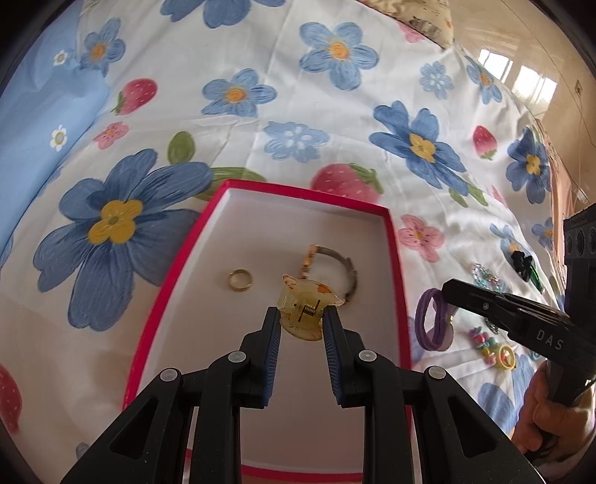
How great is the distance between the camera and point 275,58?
326mm

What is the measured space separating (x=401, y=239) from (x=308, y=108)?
319mm

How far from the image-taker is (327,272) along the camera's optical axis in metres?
0.236

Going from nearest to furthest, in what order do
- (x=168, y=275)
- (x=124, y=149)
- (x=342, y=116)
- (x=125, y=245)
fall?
(x=168, y=275), (x=125, y=245), (x=124, y=149), (x=342, y=116)

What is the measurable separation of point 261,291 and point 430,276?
0.665ft

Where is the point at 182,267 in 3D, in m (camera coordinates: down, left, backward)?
(0.012, 0.113, -0.199)

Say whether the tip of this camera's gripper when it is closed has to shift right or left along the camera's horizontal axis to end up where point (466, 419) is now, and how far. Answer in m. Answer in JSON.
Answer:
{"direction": "right", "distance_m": 0.051}

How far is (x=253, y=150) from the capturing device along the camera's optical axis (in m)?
0.342

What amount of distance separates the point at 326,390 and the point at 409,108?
581 millimetres

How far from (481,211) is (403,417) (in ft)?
1.695

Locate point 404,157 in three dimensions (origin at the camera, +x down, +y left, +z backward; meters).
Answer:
(-0.202, -0.215, -0.417)

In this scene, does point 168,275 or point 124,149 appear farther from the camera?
point 124,149

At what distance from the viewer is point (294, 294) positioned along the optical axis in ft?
0.418

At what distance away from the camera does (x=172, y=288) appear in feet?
0.598

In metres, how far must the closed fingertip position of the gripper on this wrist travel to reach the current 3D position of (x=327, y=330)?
0.029

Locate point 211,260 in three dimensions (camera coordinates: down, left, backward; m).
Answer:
(0.006, 0.092, -0.225)

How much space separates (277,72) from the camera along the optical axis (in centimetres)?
35.2

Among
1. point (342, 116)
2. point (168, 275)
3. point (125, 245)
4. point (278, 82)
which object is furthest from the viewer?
point (342, 116)

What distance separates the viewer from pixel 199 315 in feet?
0.615

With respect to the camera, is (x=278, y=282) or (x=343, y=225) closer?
(x=278, y=282)

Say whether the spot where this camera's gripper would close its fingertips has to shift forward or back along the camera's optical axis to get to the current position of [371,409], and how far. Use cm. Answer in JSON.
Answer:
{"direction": "back", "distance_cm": 7.5}

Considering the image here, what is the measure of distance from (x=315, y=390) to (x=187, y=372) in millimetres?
105

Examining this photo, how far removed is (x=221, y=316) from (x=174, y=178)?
207 millimetres

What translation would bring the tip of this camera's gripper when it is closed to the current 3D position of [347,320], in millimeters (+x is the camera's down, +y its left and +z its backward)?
(27, -43, -75)

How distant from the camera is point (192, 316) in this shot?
7.30 inches

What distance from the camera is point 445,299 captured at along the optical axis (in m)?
0.154
